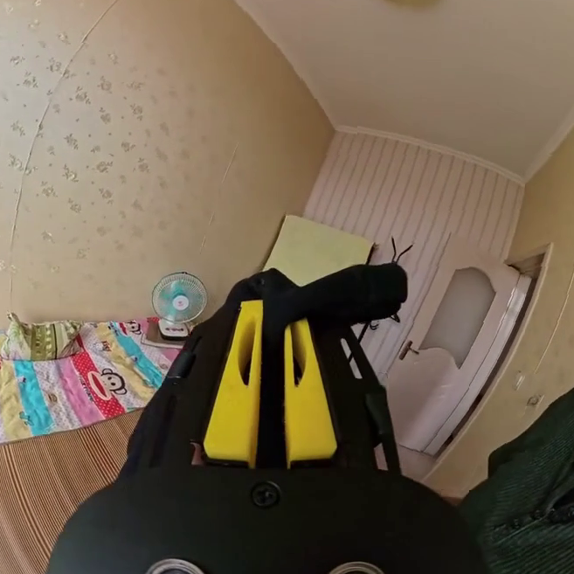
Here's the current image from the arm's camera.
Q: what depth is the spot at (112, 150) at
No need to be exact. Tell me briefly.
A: From where the picture was taken, the spot at (112, 150) is about 1.38m away.
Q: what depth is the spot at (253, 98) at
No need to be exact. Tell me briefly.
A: From where the picture was taken, the spot at (253, 98) is about 2.23m away.
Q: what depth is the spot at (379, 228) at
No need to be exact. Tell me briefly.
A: From where the picture was taken, the spot at (379, 228) is about 3.27m away.
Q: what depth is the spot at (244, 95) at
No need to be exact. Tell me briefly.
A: From where the picture was taken, the spot at (244, 95) is about 2.12m away.
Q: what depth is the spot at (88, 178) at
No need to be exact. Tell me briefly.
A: From where the picture was taken, the spot at (88, 178) is about 1.31m away.
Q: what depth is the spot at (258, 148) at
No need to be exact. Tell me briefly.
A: From where the picture was taken, the spot at (258, 148) is about 2.56m away.
